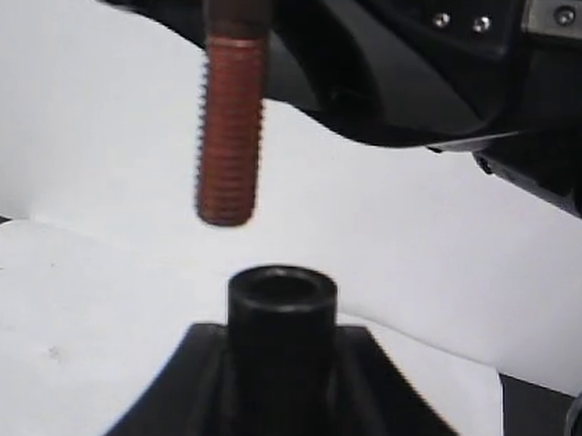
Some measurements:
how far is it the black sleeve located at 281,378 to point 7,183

Approximately 78 centimeters.

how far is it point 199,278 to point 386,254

Approximately 22 centimeters.

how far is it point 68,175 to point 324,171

Approximately 30 centimeters.

